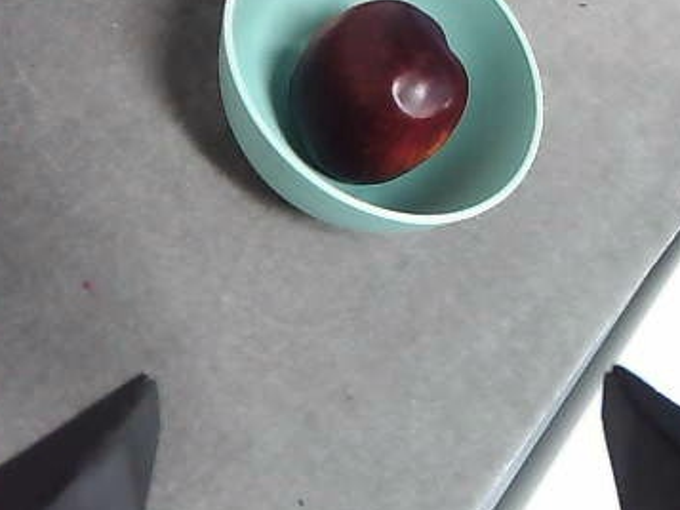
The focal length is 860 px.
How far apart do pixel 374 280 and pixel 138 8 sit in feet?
0.442

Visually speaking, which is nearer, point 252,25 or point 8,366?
point 8,366

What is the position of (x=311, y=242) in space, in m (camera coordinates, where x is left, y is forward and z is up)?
(0.010, 0.319, 0.005)

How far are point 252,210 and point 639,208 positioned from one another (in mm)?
183

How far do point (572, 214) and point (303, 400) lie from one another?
0.493ft

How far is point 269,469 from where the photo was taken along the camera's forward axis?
0.286 metres

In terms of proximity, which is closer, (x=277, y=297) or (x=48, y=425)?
(x=48, y=425)

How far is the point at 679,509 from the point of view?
0.096 m

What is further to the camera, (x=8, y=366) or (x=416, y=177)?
(x=416, y=177)

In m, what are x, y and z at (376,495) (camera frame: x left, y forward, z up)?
(-0.012, 0.297, -0.080)

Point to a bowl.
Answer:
[265,120]

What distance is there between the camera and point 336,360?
0.308 meters

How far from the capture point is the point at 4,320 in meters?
0.270

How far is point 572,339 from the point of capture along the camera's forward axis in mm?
350

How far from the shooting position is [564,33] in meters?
0.407

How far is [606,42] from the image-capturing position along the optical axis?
1.367 ft

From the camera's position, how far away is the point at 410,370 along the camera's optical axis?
31.7 cm

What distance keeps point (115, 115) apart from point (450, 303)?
0.465 feet
